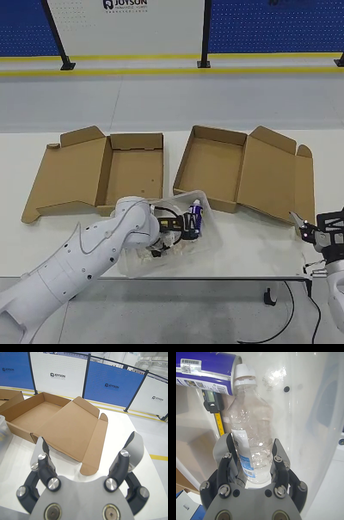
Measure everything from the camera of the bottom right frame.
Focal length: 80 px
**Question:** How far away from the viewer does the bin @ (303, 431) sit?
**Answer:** approximately 6.0 inches

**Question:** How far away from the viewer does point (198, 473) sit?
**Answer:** approximately 5.3 inches

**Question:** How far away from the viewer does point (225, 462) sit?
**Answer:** approximately 3.1 inches

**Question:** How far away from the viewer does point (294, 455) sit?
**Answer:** approximately 7.0 inches

